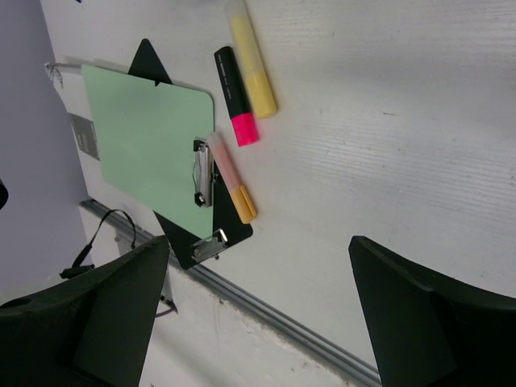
If the green clipboard at (149, 122) swapped spots with whatever lies at the centre of the frame, would the centre item head left or right?
left
To keep a napkin apart from the black clipboard at (146, 66), which side of the photo, right or left, should it be placed on?
right
